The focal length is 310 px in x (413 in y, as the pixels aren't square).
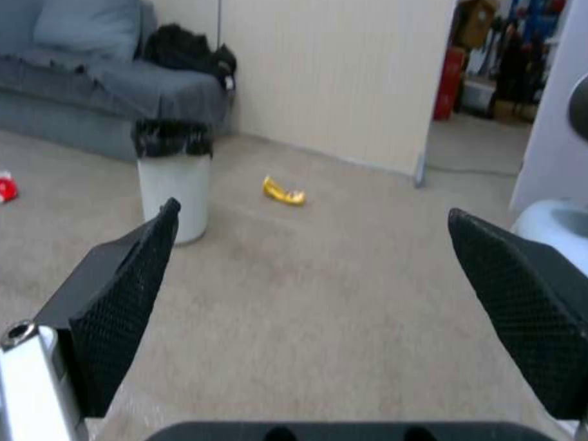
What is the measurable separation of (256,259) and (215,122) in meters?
0.996

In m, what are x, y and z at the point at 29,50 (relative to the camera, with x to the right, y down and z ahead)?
(-1.383, -0.670, 1.629)

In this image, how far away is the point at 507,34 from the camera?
563.7 cm

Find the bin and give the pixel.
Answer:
(173,194)

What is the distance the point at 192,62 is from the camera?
179.3 centimetres

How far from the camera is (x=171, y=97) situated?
4.480 feet

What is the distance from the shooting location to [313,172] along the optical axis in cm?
169.4

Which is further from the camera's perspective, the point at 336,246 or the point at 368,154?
the point at 368,154

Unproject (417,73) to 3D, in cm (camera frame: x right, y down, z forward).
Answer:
(66.9, -59.8, 171.2)

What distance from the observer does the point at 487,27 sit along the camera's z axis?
5.047 m

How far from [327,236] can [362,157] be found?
0.862m

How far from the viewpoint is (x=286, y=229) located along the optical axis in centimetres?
116.6

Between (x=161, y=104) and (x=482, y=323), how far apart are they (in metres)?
1.325

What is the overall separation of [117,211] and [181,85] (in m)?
0.560

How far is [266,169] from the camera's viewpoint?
64.43 inches

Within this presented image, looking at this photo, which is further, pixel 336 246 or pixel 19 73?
pixel 19 73

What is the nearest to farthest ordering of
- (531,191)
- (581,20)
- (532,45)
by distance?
(581,20)
(531,191)
(532,45)

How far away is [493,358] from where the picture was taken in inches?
30.27
